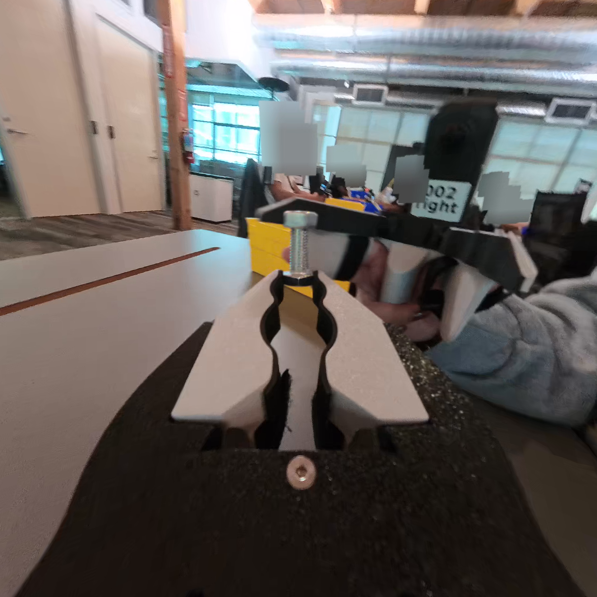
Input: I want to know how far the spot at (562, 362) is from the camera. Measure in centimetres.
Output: 23.7 centimetres
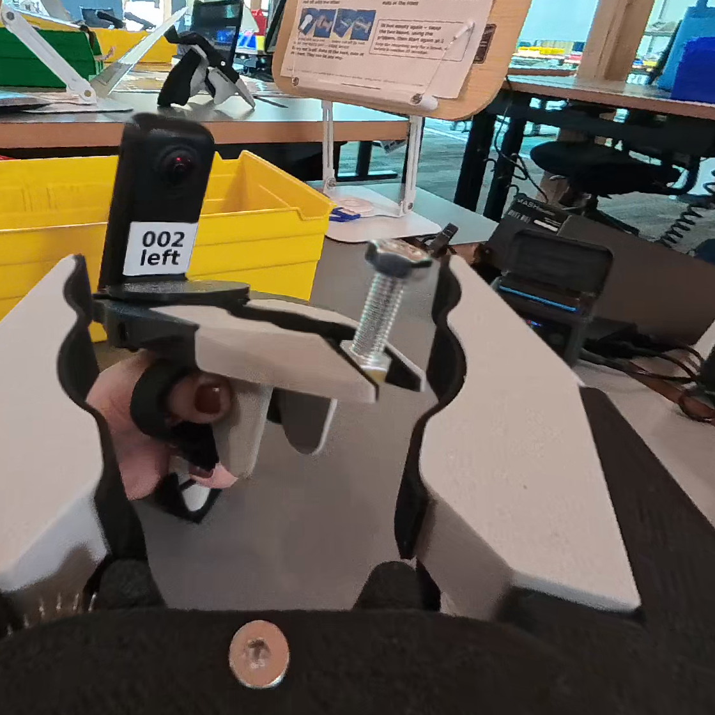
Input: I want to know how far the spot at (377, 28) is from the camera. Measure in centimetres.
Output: 60.4 centimetres
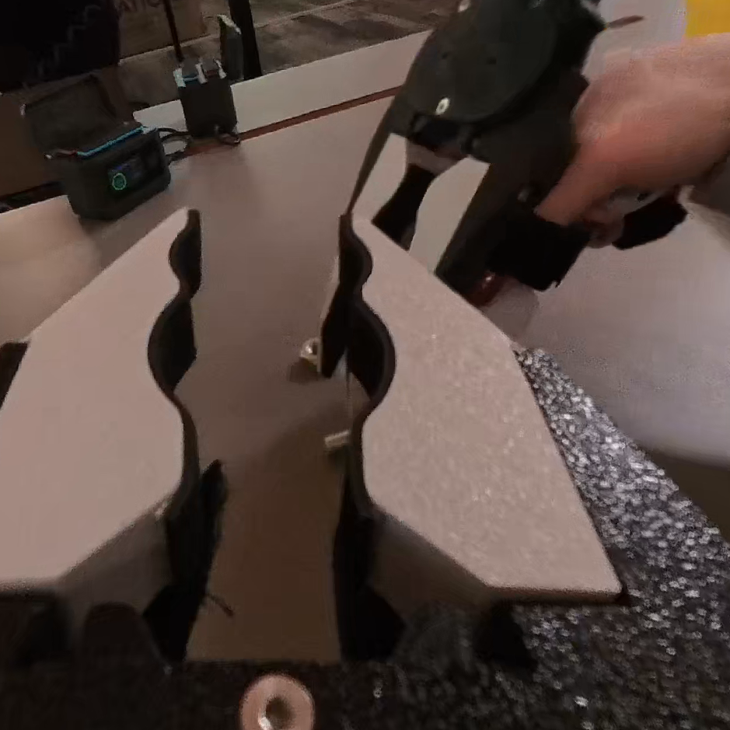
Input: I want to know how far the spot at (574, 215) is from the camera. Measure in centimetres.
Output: 22.2 centimetres
